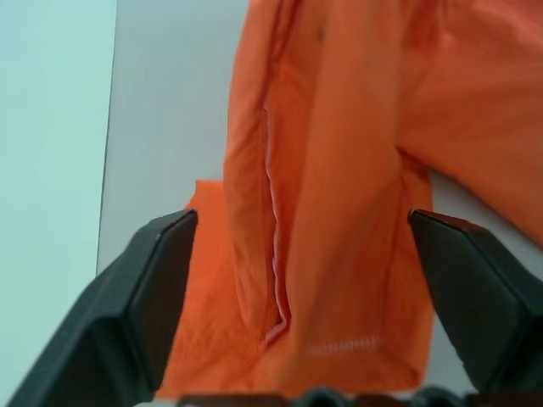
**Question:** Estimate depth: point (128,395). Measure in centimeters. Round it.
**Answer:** 7

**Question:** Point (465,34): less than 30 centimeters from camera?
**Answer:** Yes

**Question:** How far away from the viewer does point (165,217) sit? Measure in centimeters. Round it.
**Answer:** 9

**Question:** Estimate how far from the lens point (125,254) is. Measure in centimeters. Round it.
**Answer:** 7

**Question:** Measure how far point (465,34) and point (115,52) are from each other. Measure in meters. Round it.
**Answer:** 0.30

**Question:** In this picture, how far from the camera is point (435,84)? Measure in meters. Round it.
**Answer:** 0.20

